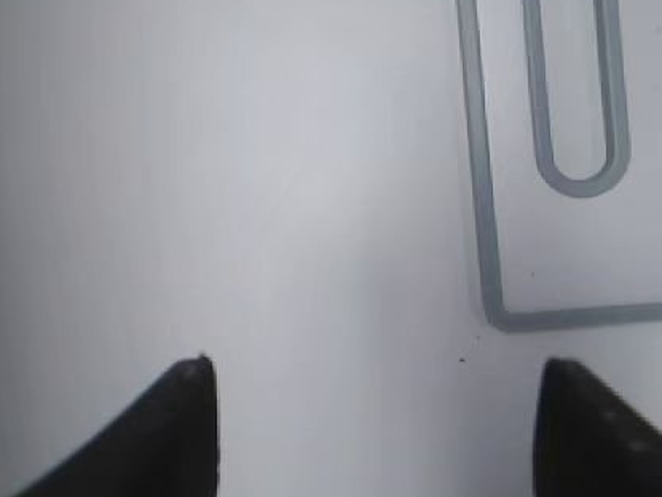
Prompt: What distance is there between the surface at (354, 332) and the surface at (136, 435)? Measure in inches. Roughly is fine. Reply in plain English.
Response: The distance of the surface at (354, 332) from the surface at (136, 435) is about 10 inches.

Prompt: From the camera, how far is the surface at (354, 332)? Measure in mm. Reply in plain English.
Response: From the lens, the surface at (354, 332) is about 357 millimetres away.

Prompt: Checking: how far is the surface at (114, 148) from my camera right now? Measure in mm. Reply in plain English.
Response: The z-distance from the camera to the surface at (114, 148) is 359 millimetres.

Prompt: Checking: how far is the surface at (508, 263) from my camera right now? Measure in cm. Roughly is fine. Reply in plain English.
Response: The distance from the camera to the surface at (508, 263) is 34 centimetres.

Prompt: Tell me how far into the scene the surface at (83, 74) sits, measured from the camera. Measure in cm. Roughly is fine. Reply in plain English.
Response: The surface at (83, 74) appears at a camera distance of 36 centimetres.

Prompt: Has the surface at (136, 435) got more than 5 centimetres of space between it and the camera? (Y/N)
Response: Y

